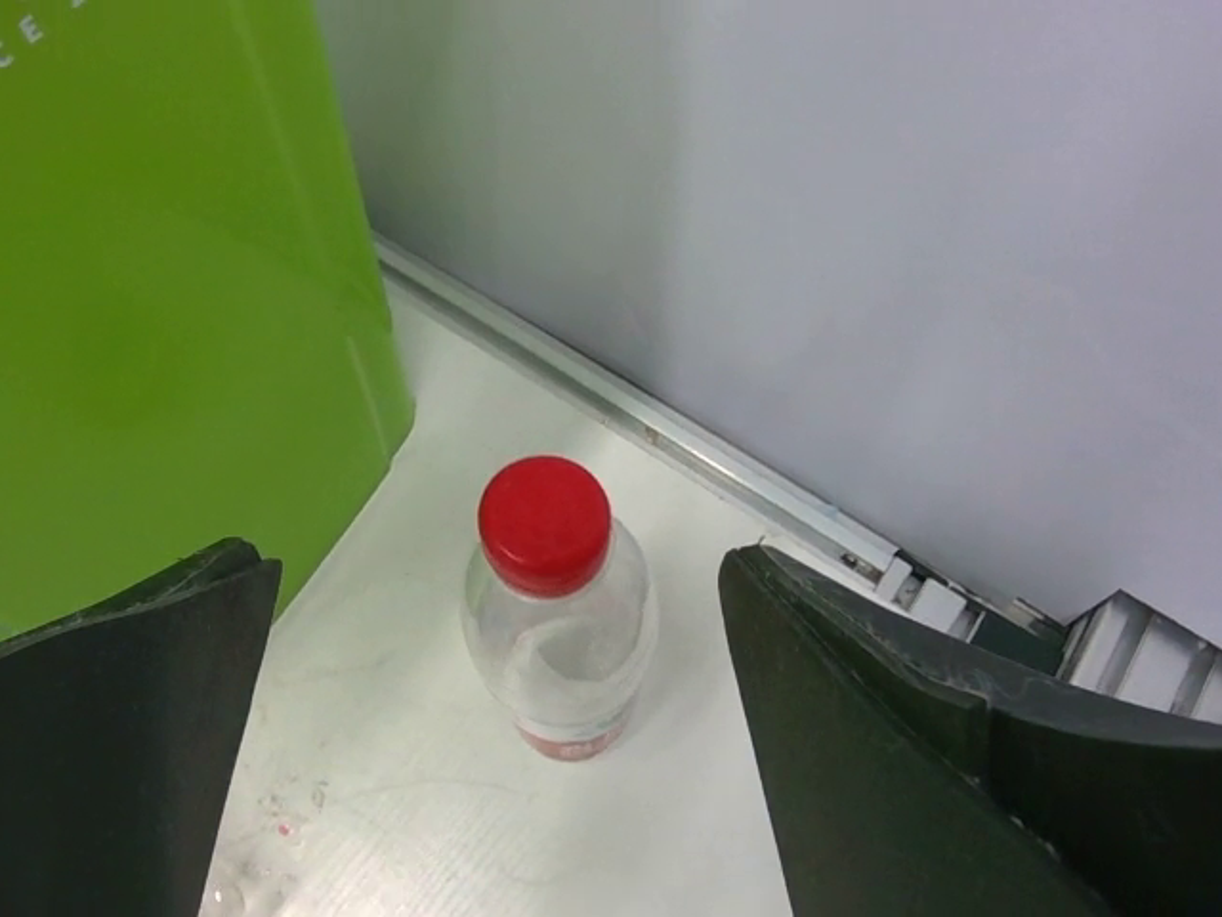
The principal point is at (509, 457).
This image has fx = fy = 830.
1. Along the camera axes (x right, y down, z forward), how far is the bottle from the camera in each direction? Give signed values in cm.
(1.1, 2.9, 19.3)
